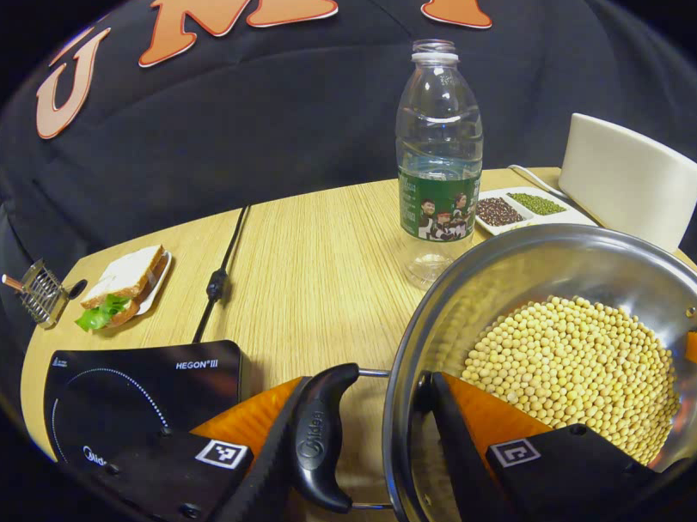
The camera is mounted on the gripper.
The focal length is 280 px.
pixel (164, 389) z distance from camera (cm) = 12
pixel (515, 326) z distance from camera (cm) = 15
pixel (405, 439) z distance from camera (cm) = 8
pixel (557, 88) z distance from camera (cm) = 29
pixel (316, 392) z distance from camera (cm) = 10
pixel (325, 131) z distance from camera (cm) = 40
